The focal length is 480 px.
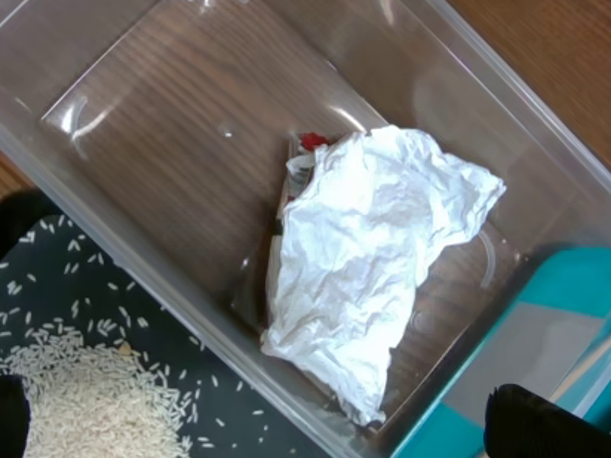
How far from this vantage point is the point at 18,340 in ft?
0.864

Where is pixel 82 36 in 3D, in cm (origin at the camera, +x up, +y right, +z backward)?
(10.6, -12.3, -25.5)

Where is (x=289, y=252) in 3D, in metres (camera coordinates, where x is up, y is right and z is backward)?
(-0.012, -0.009, -0.248)

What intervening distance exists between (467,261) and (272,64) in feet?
0.605

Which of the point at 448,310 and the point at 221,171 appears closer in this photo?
the point at 221,171

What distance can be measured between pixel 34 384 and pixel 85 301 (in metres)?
0.055

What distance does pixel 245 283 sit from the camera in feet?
0.987

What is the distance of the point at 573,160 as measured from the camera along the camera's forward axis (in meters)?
0.249

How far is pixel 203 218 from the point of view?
297 mm

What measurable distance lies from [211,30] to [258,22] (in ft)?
0.103

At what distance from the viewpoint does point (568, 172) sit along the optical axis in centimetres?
25.8

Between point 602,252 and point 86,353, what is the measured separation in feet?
1.116

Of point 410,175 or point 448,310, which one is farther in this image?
point 448,310

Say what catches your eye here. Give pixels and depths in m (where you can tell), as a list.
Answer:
- white tissue (368, 248): 0.265 m
- clear tub (65, 33)

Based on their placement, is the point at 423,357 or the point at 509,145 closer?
the point at 509,145

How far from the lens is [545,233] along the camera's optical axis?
318mm

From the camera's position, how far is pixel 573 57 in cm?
36.8

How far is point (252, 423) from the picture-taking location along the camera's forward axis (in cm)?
29.3
